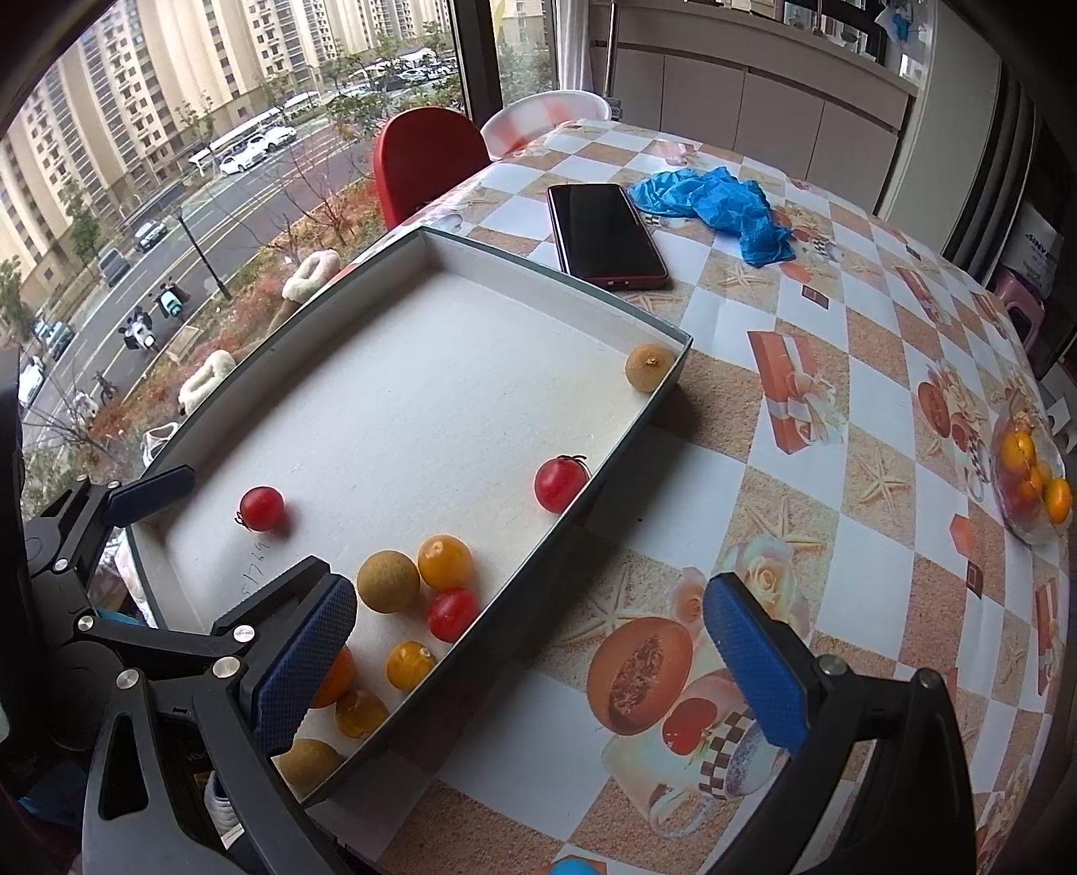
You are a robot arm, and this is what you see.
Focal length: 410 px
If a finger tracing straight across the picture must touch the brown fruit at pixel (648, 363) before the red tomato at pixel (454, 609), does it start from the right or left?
right
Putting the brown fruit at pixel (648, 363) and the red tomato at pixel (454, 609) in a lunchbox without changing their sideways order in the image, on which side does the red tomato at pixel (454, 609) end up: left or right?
left
